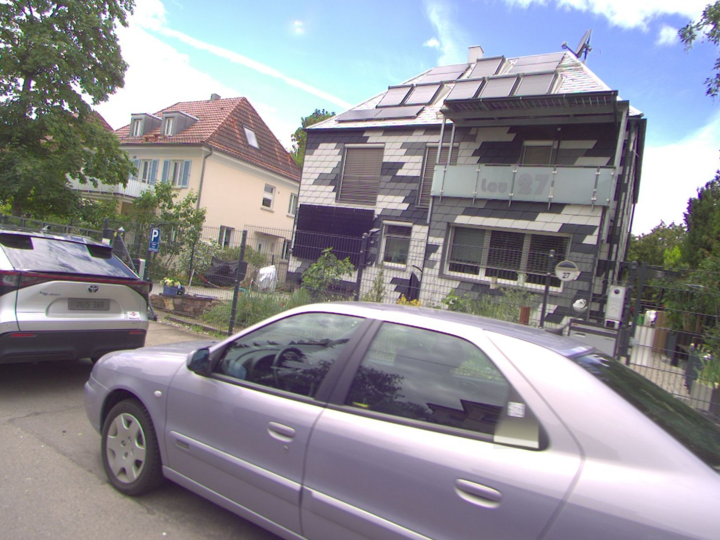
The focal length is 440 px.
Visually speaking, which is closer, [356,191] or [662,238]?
[356,191]

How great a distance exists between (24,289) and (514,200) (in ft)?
38.0

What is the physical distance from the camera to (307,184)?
724 inches

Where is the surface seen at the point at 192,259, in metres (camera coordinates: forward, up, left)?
(19.45, 0.45, 7.39)

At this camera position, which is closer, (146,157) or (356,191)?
(356,191)

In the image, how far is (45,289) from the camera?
13.6 feet

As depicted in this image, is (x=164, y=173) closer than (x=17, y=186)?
No

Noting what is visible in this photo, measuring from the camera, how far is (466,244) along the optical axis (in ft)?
45.5

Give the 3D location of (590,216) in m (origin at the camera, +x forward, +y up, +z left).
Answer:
(11.74, 1.33, -6.00)

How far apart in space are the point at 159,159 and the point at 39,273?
2210cm

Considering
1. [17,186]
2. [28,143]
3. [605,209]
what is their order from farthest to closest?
[28,143]
[17,186]
[605,209]

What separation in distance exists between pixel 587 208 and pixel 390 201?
22.0ft

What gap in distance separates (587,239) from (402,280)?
20.1ft

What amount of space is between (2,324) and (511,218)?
38.6 ft

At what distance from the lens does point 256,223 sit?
26086mm

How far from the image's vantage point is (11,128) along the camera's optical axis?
51.7 ft

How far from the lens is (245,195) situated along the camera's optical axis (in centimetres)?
2510

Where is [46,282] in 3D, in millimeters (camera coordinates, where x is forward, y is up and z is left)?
(4166, -116, 2979)

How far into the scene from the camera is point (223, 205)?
2387 centimetres

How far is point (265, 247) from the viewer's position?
27158 mm

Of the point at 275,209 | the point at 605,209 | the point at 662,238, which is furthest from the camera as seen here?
the point at 662,238

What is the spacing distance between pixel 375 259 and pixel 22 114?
13.9 meters

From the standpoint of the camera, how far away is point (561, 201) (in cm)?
1206
